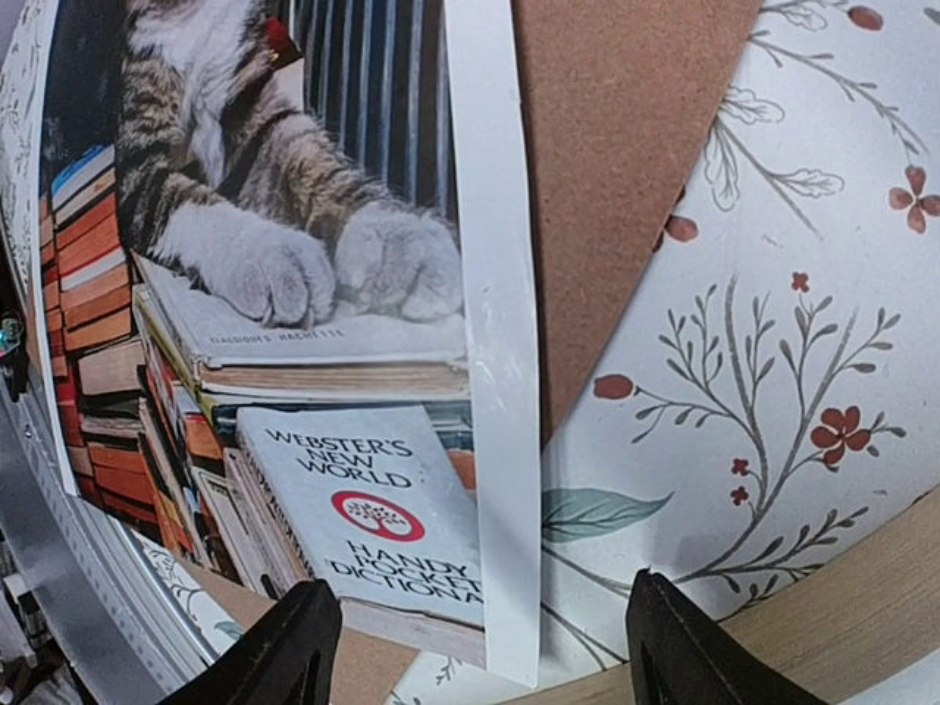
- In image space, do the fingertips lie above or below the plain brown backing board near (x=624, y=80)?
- below
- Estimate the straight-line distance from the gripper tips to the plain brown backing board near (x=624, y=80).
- 11.0 centimeters
